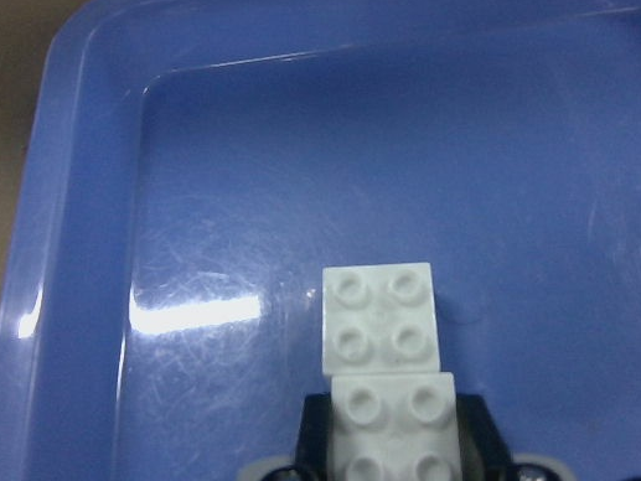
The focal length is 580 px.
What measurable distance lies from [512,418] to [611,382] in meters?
0.031

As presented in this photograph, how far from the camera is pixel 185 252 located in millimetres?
203

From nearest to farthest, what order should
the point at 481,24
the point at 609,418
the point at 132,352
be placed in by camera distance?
the point at 609,418 → the point at 132,352 → the point at 481,24

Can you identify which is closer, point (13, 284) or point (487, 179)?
point (13, 284)

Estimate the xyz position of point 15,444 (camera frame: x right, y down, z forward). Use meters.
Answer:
(-0.077, 0.051, 0.150)

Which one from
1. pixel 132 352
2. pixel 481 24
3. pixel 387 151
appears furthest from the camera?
pixel 481 24

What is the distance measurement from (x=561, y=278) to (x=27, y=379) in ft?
0.519

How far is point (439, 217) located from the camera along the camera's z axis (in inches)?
7.75

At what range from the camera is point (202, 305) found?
193 mm

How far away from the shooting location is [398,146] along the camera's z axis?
0.212 metres

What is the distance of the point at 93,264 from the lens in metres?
0.190

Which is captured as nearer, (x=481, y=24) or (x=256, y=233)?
(x=256, y=233)

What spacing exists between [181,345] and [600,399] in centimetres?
12.8

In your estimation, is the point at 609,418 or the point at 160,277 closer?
the point at 609,418

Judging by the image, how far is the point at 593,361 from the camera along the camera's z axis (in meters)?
0.169

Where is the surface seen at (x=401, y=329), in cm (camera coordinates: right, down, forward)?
(2.2, 2.4, 15.8)

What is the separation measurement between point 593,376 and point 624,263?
0.040 meters

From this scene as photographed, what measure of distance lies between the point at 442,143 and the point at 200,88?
0.331ft

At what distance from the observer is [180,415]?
7.00 inches

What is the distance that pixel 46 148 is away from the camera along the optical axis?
193mm

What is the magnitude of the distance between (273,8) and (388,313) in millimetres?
132

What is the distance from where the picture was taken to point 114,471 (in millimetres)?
172

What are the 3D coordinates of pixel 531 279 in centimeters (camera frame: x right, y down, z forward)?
(6.8, 1.3, 18.3)
